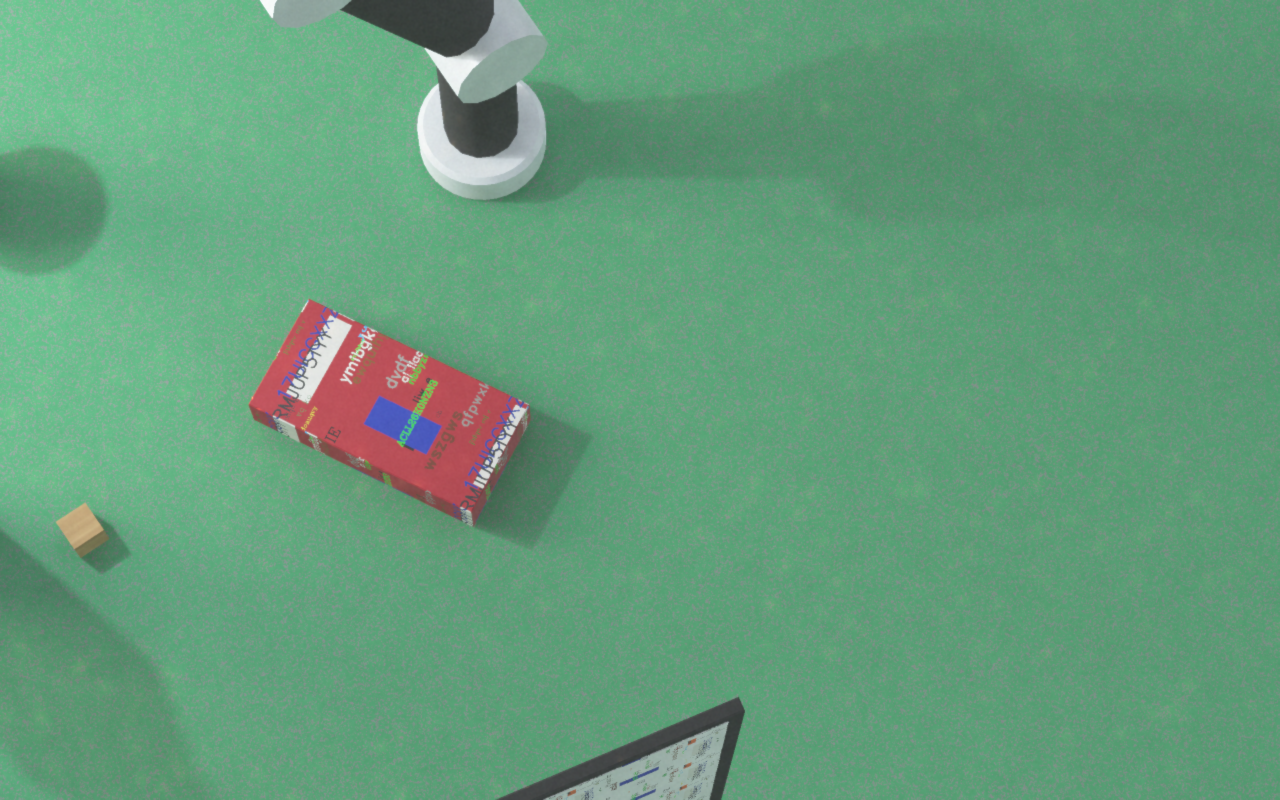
**What's the depth of the cube near (x=82, y=530) in this frame? Give it in meters. A rough figure will do. Just the number.**
1.8

**If you measured straight from the box near (x=390, y=412) to the cube near (x=82, y=530) with a ruler, what would you get? Give it in meters. A rough figure will do. Just the number.**
0.2

**How far from the camera would you say the box near (x=390, y=412) is? Give it in meters. A rough figure will do. Just the number.**
1.9

**How far is the point at (x=391, y=339) from me, looking through this camera? Give it in meters. A rough figure will do. Just the number.**
1.9

**Camera distance of the point at (x=531, y=154)? Give it in meters. A rough figure will do. Just the number.**
1.9

